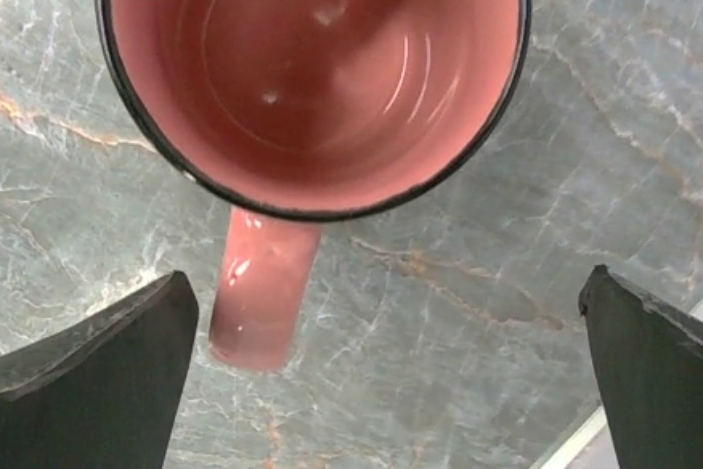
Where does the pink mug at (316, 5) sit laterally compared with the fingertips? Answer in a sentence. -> For the fingers to line up with the pink mug, the hand should shift 27 millimeters left.
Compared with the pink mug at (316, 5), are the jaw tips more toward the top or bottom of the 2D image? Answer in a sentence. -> The jaw tips are nearer the bottom of the 2D image than the pink mug at (316, 5).
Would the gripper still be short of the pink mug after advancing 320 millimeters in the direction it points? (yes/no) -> no
